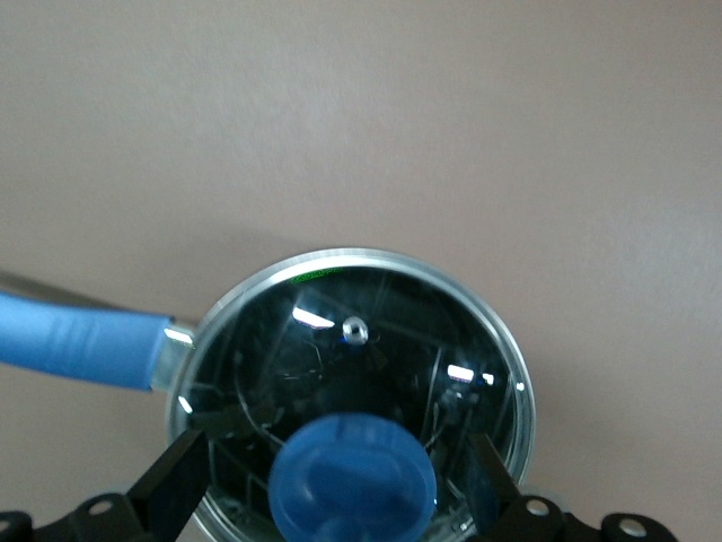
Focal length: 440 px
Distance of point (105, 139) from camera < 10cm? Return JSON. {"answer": false}
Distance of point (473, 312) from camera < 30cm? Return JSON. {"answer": true}
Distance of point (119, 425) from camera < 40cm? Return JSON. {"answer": true}
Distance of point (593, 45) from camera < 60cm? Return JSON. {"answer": true}
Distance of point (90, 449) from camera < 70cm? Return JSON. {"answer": true}
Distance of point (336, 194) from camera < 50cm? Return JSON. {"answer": true}
